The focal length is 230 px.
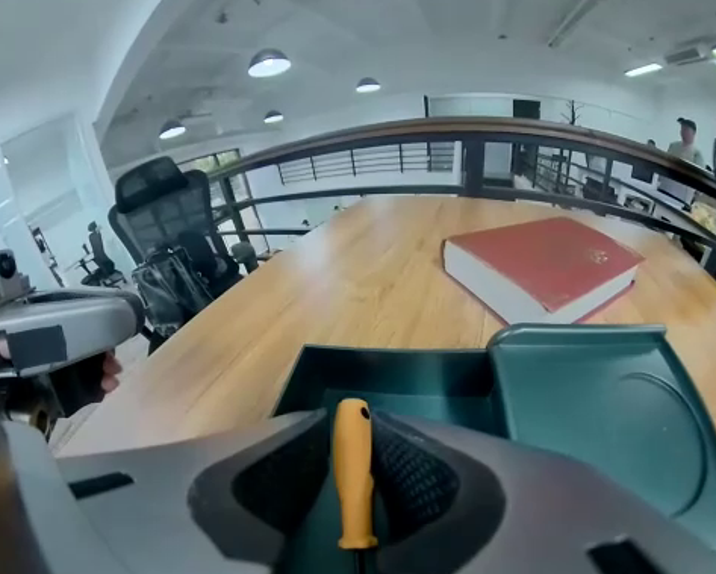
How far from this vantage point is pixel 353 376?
0.538 feet

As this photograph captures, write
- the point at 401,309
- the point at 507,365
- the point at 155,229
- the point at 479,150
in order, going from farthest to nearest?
1. the point at 155,229
2. the point at 479,150
3. the point at 401,309
4. the point at 507,365

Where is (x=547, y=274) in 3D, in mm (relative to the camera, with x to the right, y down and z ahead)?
(190, -14, 194)

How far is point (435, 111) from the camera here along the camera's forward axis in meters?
4.44

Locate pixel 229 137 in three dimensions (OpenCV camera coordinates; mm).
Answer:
(-2853, -3403, 4241)

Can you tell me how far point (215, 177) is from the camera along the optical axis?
1.10 m

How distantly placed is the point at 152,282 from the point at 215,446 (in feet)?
3.09

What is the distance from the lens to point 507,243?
0.26 metres

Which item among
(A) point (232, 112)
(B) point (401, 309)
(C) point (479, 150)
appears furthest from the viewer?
(A) point (232, 112)

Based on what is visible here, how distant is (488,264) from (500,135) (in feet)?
2.03

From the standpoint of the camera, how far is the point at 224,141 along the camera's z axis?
4252mm

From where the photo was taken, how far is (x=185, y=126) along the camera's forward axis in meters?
3.33

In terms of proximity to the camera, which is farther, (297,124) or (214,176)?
(297,124)

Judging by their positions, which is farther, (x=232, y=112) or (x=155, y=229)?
(x=232, y=112)

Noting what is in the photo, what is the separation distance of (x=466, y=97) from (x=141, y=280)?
6113mm

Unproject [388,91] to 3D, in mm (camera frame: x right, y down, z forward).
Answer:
(700, -4423, 4310)

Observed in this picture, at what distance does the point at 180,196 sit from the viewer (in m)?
0.87

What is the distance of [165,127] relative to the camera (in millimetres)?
3018

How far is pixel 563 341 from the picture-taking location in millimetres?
105

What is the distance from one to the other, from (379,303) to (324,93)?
5.94 meters

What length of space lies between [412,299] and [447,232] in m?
0.22

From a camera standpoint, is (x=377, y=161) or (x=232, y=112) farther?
(x=377, y=161)

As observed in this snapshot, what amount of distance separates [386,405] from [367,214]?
1.654 feet
